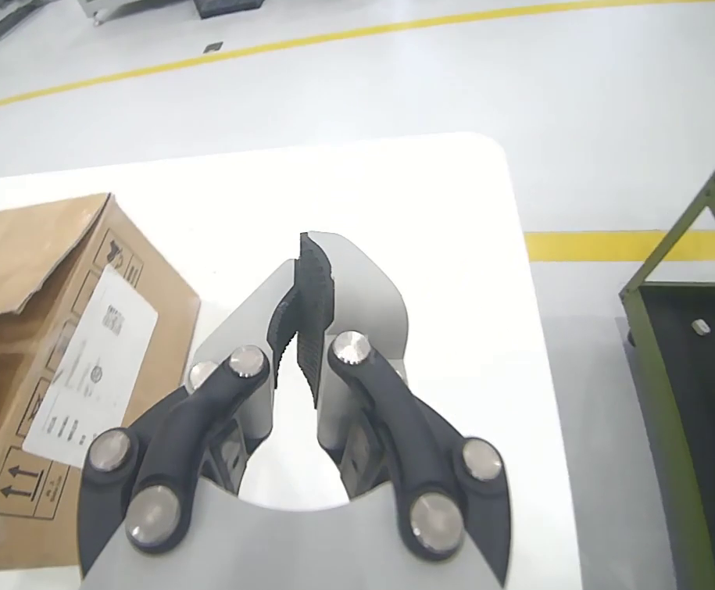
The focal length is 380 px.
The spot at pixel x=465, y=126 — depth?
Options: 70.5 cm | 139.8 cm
139.8 cm

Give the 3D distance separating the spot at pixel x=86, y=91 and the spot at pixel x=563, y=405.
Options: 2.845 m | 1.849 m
2.845 m

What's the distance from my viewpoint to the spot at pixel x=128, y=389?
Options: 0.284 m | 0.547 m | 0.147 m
0.284 m

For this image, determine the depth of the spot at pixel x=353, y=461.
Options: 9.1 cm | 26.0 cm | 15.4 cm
9.1 cm

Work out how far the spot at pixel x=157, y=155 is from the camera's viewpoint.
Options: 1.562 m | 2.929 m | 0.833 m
1.562 m

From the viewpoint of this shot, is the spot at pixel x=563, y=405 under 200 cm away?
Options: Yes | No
Yes

